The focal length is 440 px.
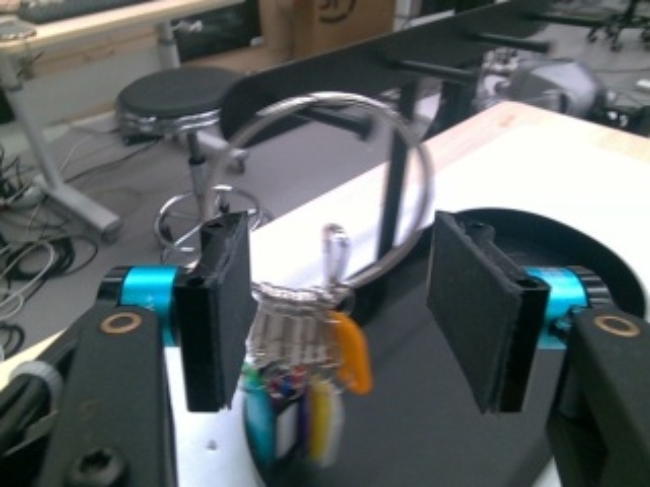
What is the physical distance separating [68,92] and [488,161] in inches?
57.35

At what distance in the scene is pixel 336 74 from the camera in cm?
17.4

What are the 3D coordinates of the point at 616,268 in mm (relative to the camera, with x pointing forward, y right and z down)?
(325, 208, 18)

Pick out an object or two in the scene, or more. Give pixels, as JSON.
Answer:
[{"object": "big wire ring", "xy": [330, 183]}]

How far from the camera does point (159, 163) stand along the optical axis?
178.3cm

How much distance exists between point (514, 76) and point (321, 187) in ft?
3.37

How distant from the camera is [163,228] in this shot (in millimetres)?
1308

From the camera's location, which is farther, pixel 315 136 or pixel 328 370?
pixel 315 136

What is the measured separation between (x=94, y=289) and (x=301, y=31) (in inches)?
72.53

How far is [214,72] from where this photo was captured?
1.09m

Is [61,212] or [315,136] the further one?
[315,136]

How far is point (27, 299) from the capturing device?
118.7cm

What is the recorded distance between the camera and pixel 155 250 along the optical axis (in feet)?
4.43

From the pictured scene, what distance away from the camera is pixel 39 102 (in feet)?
4.52

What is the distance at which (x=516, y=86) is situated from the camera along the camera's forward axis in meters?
1.92

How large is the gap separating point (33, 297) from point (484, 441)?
1.31 metres

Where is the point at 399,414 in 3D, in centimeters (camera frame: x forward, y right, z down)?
(26.3, 4.3, 10.2)

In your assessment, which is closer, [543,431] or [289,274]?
[543,431]
